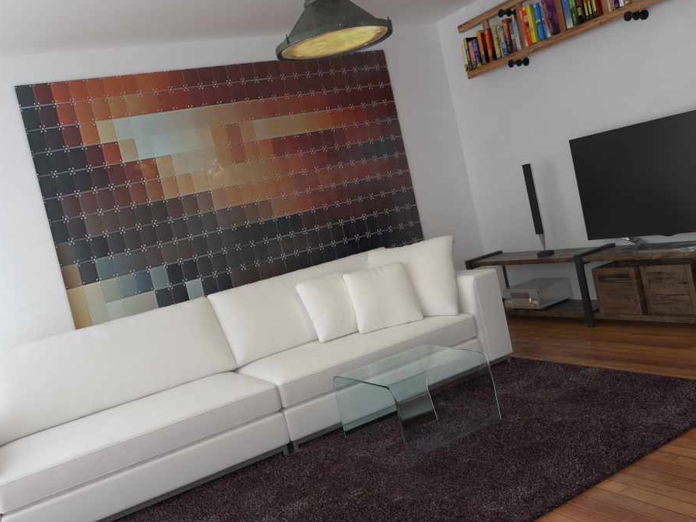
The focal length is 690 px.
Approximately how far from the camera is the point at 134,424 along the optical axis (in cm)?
317

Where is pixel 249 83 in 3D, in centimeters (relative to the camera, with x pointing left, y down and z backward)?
(71, -128, -494)

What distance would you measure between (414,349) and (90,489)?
1680mm

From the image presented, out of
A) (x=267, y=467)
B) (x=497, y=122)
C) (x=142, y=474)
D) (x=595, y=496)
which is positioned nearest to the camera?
(x=595, y=496)

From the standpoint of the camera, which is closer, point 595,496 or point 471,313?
point 595,496

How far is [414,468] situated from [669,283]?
2189 millimetres

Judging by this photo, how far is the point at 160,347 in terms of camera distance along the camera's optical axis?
147 inches

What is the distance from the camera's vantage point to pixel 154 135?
15.0ft

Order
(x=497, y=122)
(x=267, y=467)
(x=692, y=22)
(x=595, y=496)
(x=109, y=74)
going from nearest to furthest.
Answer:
1. (x=595, y=496)
2. (x=267, y=467)
3. (x=692, y=22)
4. (x=109, y=74)
5. (x=497, y=122)

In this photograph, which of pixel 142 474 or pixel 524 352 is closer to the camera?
pixel 142 474

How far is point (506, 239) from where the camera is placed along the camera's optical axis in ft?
18.7

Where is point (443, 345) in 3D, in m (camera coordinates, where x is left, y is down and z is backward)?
(-0.55, 0.48, -3.94)

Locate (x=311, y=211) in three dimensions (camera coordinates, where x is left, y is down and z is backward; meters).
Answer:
(0.27, -0.38, -5.16)

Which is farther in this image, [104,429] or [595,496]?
[104,429]

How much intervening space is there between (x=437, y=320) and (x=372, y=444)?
3.15 feet

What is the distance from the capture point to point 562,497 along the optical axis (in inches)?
95.3

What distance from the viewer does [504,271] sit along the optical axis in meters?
5.82

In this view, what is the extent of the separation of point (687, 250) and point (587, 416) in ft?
4.86

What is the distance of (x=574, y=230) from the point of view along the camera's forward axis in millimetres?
5074

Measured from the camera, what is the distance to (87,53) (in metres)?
4.40

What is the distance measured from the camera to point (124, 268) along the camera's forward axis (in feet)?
14.6

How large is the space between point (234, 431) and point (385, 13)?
3353 millimetres

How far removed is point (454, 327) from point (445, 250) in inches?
20.6
